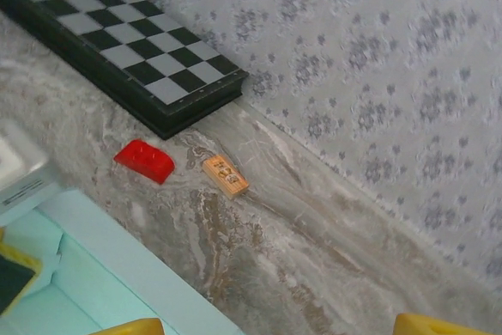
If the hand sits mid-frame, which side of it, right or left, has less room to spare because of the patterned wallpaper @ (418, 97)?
right
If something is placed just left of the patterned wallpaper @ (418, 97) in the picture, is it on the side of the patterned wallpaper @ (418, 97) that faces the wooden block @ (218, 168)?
yes
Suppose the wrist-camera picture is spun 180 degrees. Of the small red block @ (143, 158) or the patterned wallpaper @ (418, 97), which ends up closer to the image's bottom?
the patterned wallpaper
